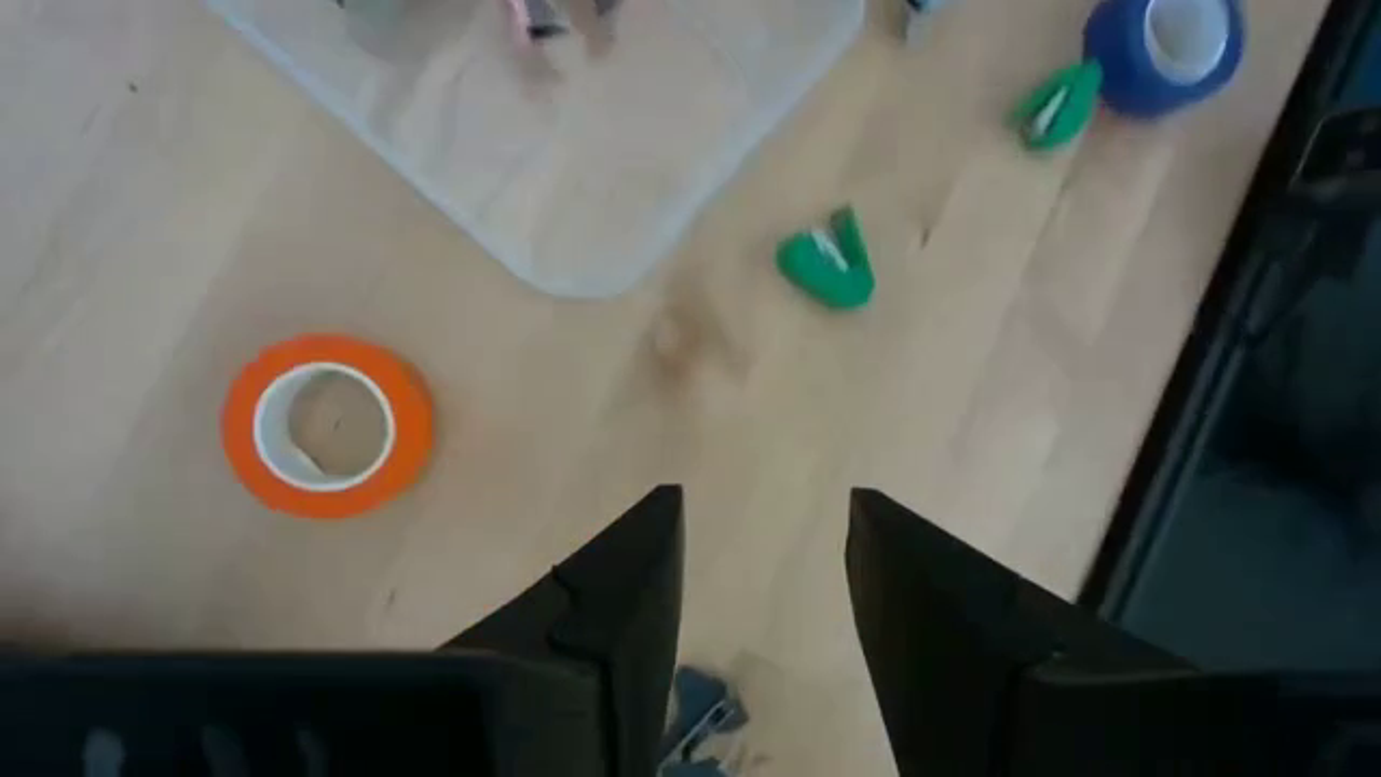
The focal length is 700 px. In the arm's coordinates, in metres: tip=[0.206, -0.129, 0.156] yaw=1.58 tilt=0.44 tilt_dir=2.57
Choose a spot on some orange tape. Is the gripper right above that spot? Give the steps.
Orange tape: at (313, 352)
Spot straight below the gripper: (615, 451)
Error right in the image ≈ -0.103 m
Error up in the image ≈ 0.035 m
Image right, in the arm's axes = (cos(yaw), sin(yaw)) = (cos(1.58), sin(1.58)) = (-0.009, 1.000)
Image up, in the arm's axes = (-sin(yaw), cos(yaw)) = (-1.000, -0.009)
Move = error right × image right + error up × image up = -0.103 × (-0.009, 1.000) + 0.035 × (-1.000, -0.009) = (-0.034, -0.103) m
Target = tip + move = (0.206, -0.129) + (-0.034, -0.103) = (0.172, -0.232) m
Distance to move = √((-0.034)² + (-0.103)²) = 0.108 m
Lined up (within 0.02 m)? 0.108 ≥ 0.02, so no
